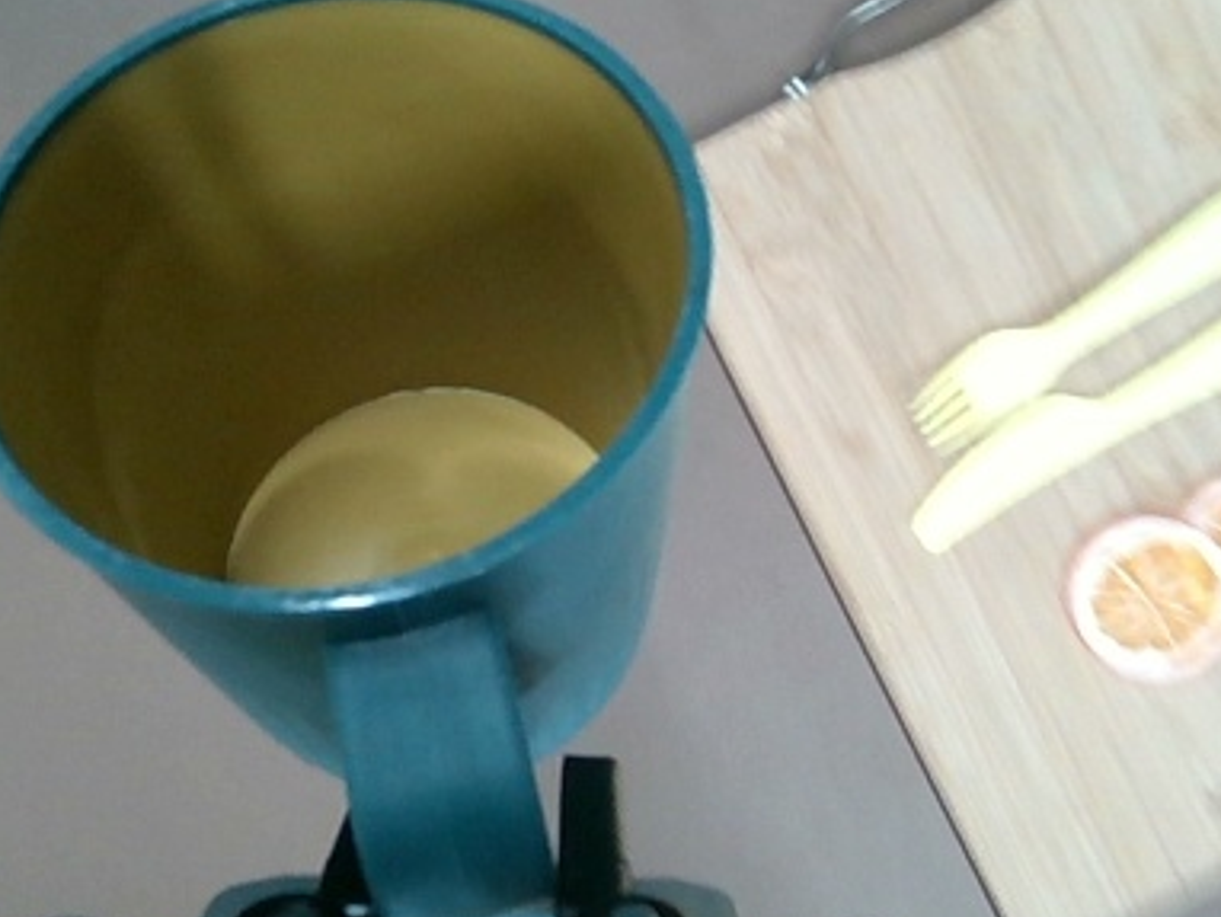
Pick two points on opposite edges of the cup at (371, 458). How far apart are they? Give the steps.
Real size ≈ 7.9 cm
Opposite edges: (170, 639), (694, 170)
Size in pixels = √((694 - 170)² + (639 - 170)²) = 703 px
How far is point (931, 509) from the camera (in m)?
0.449
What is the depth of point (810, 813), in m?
0.470
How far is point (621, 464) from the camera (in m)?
0.124
